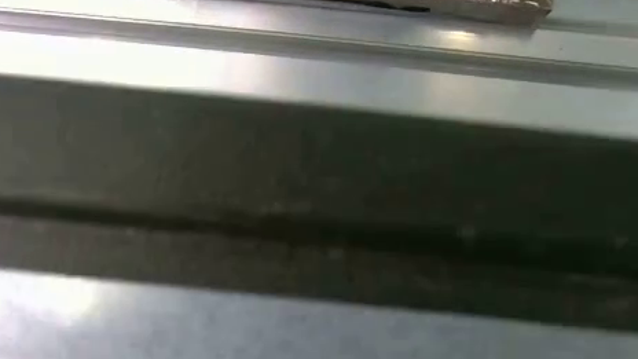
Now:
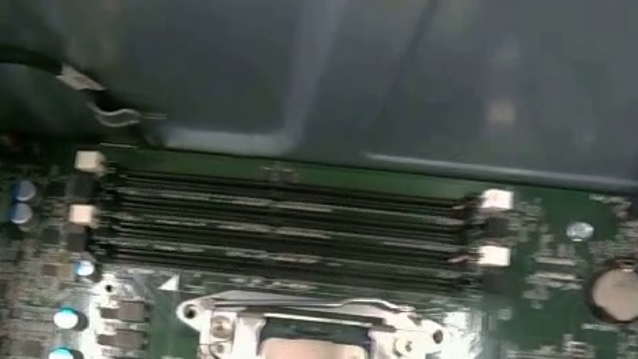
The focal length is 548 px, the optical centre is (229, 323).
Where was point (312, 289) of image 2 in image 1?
out of view
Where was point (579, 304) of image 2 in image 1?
out of view
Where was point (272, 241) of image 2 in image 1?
out of view
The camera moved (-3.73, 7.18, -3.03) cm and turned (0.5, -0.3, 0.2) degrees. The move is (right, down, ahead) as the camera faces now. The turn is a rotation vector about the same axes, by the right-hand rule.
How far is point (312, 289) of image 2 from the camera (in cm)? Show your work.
Match in image 1: out of view, so can't triangulate
Depth by eye ≈ 20.7 cm
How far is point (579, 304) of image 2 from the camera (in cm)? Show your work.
Match in image 1: out of view, so can't triangulate
Depth by eye ≈ 20.7 cm
